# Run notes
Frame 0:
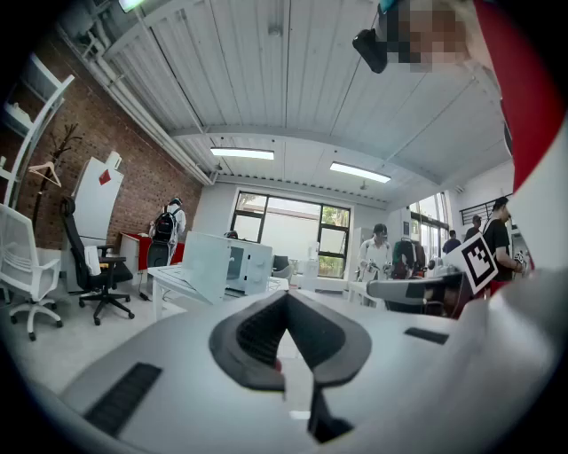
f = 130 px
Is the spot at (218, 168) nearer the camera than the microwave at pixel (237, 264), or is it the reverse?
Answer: microwave at pixel (237, 264)
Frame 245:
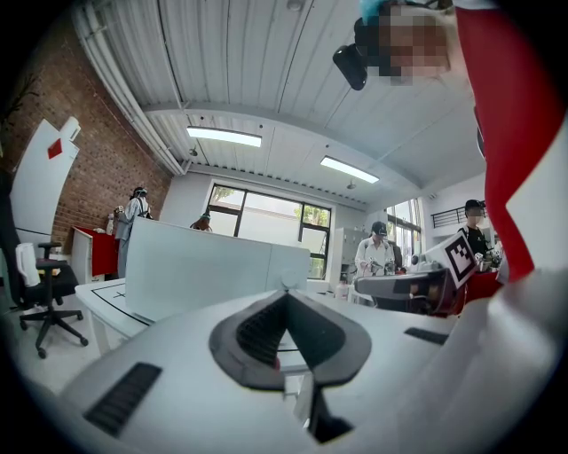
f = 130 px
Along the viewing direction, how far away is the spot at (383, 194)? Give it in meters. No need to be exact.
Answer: 3.2
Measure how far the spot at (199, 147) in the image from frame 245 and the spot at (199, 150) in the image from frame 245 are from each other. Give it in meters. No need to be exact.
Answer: 0.1
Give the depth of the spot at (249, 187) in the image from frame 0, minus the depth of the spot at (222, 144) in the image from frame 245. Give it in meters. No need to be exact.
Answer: 1.5
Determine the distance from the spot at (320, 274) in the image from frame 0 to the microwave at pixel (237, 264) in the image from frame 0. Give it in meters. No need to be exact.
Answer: 3.5
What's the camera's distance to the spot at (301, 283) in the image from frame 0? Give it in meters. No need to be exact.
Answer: 2.9
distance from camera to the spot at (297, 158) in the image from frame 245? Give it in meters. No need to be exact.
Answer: 2.5
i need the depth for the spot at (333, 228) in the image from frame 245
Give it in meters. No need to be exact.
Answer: 3.7
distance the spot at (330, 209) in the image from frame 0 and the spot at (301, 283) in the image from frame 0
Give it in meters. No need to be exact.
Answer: 2.3
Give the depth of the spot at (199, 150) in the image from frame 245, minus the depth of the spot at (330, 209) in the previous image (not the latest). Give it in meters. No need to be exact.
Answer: -1.5
